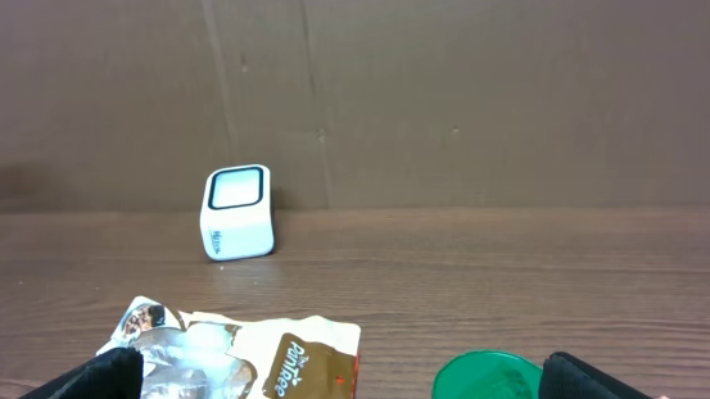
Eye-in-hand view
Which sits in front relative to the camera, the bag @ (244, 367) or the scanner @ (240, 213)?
bag
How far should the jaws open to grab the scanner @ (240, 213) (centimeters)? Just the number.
9
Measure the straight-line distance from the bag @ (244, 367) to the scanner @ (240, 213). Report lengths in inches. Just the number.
9
